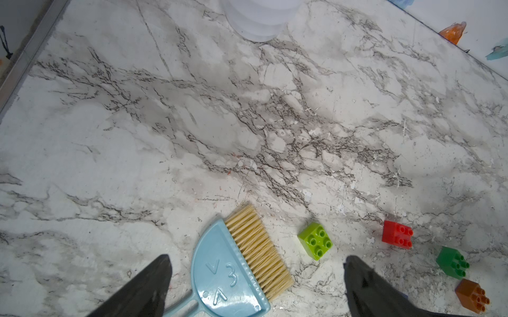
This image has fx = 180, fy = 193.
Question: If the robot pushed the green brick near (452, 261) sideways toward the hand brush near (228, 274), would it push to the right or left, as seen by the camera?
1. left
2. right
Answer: 1

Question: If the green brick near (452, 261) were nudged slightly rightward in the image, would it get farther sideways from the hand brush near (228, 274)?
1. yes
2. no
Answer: 1

